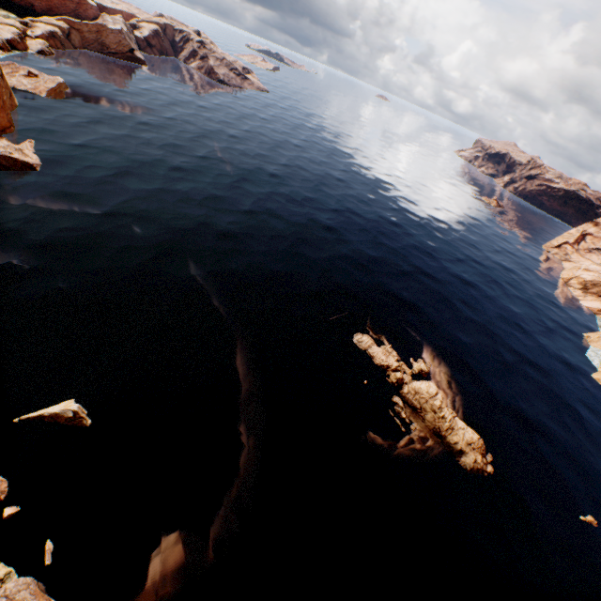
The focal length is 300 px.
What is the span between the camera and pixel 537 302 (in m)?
59.7

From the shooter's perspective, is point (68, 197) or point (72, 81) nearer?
point (68, 197)

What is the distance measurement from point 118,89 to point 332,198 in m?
58.4

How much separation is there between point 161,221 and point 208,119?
52.4m

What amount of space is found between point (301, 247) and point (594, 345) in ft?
179

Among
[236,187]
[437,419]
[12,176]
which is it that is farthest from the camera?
[236,187]

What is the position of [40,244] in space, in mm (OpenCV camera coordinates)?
(-26421, -5686, 30578)

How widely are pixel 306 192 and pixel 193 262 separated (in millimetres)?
35161

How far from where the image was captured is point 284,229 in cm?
4866

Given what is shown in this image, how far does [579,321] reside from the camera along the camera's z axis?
59562 millimetres

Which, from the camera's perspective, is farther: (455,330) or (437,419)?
(455,330)

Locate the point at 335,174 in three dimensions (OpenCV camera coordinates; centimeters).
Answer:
(916, -3286, 7819)

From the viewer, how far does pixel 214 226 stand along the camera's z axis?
141 ft

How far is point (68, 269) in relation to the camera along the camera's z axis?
2950 centimetres

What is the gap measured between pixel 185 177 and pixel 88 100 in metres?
33.2

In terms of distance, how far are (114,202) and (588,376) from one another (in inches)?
2873

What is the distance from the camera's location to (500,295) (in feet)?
187

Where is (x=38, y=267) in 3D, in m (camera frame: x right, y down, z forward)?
(-24.89, -3.17, 28.59)

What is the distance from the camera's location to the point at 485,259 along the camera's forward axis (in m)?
67.9

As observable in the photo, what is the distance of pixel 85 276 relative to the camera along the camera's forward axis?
2953cm

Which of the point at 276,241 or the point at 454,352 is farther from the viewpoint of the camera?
the point at 276,241

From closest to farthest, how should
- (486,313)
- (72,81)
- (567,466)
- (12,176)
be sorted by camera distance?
(567,466) → (12,176) → (486,313) → (72,81)

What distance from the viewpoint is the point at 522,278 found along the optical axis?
6681 cm
